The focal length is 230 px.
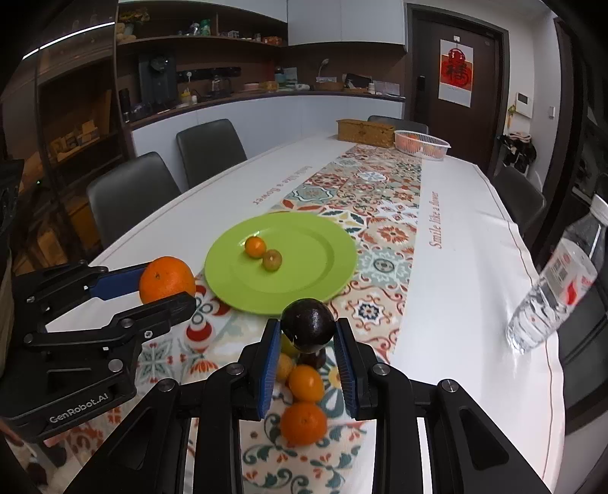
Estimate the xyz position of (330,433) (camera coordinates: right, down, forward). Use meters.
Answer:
(0.020, 0.153, 0.167)

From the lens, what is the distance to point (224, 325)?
0.846 feet

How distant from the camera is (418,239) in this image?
14.95 inches

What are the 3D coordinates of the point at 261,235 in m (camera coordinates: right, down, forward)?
(-0.076, -0.043, 0.383)

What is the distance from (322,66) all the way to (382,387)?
244.7 cm

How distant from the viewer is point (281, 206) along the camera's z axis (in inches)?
18.62

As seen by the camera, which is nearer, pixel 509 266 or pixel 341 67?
pixel 509 266

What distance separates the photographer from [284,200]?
497 millimetres

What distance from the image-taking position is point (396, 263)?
33.4 centimetres

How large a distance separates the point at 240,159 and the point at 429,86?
1873 mm

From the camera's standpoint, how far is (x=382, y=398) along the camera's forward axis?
6.4 cm

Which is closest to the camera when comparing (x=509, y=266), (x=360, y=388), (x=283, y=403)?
(x=360, y=388)

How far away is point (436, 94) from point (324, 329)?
243.5cm

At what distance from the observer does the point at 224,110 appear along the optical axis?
3.514 feet

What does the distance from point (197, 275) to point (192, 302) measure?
0.732 feet

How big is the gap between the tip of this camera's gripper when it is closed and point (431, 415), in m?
0.083

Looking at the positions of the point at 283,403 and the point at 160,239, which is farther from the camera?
the point at 160,239

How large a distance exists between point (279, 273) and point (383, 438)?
0.913 ft

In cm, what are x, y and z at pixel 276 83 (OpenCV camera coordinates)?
(-30.4, -171.2, 176.1)

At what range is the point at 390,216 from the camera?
43.8 centimetres

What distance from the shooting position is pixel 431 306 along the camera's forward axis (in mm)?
270

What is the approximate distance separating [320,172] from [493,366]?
60.6 cm

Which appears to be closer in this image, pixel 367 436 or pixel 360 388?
pixel 360 388

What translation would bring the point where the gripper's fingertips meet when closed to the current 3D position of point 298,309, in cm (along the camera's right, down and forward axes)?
(-0.6, -1.3, -1.4)

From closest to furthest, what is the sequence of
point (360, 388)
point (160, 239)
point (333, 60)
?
point (360, 388), point (160, 239), point (333, 60)

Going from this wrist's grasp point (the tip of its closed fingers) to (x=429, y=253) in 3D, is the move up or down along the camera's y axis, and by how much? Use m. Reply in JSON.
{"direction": "up", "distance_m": 0.050}

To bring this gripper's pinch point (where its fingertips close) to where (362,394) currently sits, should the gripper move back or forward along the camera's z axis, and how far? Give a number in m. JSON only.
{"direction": "back", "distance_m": 0.062}
